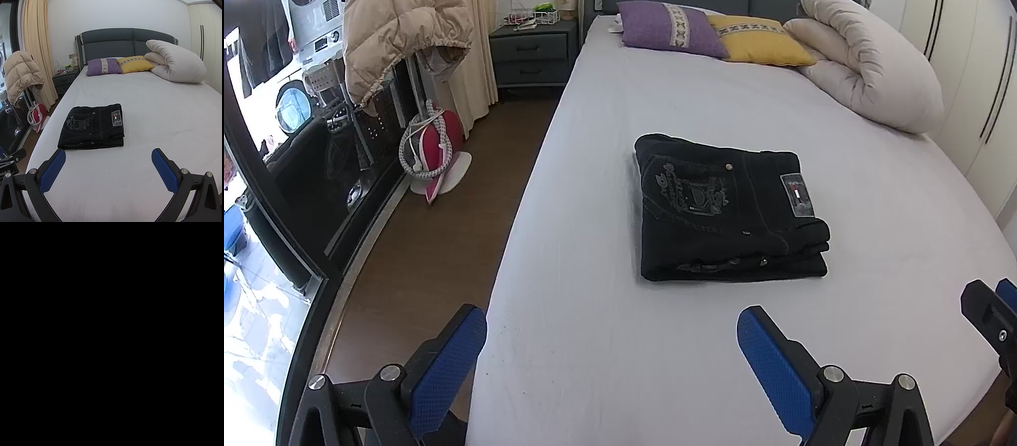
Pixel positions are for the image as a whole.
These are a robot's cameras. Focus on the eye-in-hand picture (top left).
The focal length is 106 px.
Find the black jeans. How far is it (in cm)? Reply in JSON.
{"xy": [93, 127], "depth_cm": 41.9}
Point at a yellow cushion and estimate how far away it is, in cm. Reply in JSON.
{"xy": [136, 64], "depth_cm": 110.6}
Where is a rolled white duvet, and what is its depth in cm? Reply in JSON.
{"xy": [178, 63], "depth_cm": 75.1}
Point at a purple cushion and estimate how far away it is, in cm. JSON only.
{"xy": [103, 66], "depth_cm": 104.5}
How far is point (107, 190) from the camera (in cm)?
24.3
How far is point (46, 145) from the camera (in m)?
0.38
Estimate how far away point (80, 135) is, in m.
0.39
